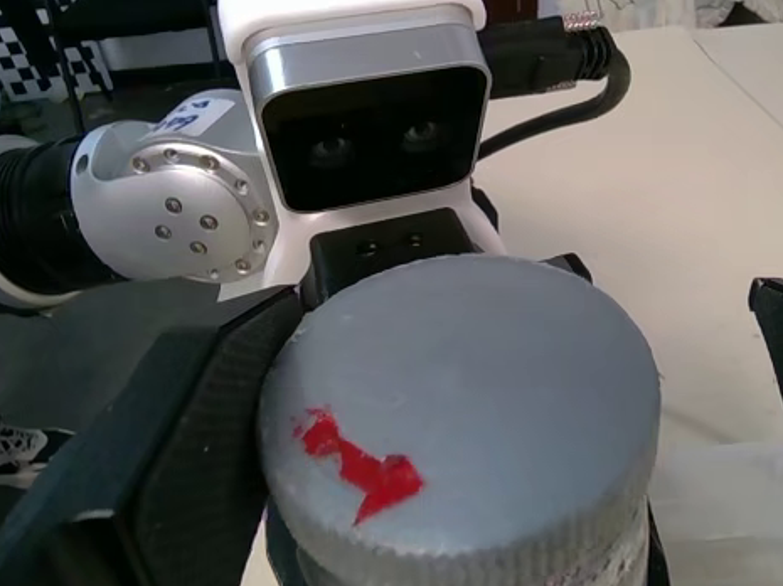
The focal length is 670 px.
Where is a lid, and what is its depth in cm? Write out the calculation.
Location: (468, 391)
Endpoints: (260, 426), (657, 426)
Size in the image = 657 - 260 = 397 px
Physical size: about 4.6 cm
Distance from the camera = focal length * physical size / size in the image = 670 * 4.6 / 397 = 7.8 cm
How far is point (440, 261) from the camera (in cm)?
9.6
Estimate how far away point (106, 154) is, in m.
0.226
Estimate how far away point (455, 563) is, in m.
0.063
